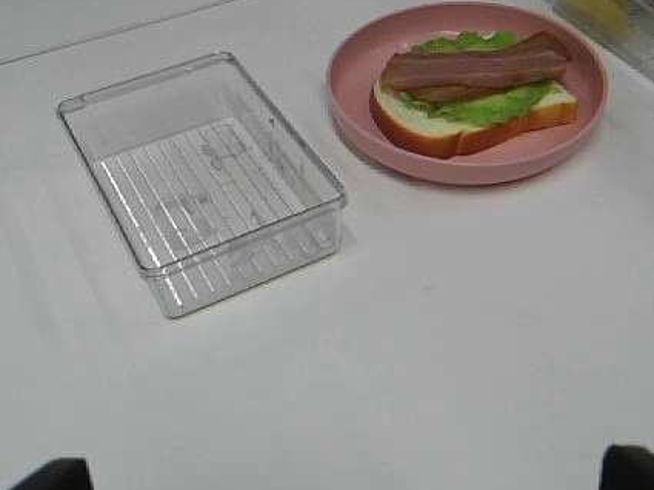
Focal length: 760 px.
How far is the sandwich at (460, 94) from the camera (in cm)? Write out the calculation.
Actual size ≈ 14.6 cm
Edges: (373, 114), (565, 70)
Size in the image = √((565 - 373)² + (114 - 70)²) = 197 px
Depth = focal length · actual size / size in the image = 760 · 14.6 / 197 = 56.3 cm
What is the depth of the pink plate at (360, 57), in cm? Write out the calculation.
Actual size ≈ 20.5 cm
Edges: (330, 93), (607, 93)
Size in the image = 607 - 330 = 277 px
Depth = focal length · actual size / size in the image = 760 · 20.5 / 277 = 56.2 cm
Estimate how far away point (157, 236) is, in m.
0.513
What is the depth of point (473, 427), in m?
0.410
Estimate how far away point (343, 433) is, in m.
0.410
